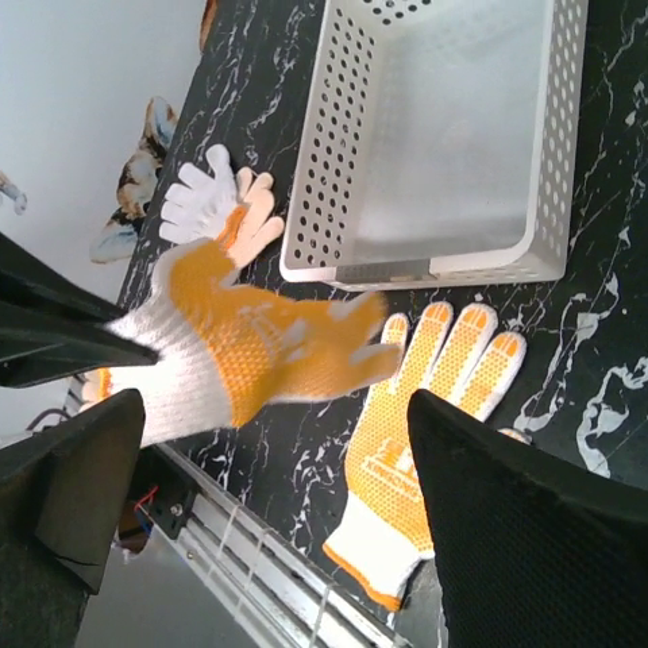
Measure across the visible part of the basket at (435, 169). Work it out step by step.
Physical span ≈ 21.6 cm
Edges: (303, 131), (574, 153)
Apparent span = sqrt((574 - 303)^2 + (153 - 131)^2) = 272 px
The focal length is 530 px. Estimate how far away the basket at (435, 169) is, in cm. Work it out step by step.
Distance = focal length * physical span / apparent span = 530 * 21.6 / 272 = 42.1 cm
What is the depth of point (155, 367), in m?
0.234
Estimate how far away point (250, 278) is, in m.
0.612
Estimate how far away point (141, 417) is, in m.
0.146
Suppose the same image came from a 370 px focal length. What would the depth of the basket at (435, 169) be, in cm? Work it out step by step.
Distance = focal length * physical span / apparent span = 370 * 21.6 / 272 = 29.4 cm
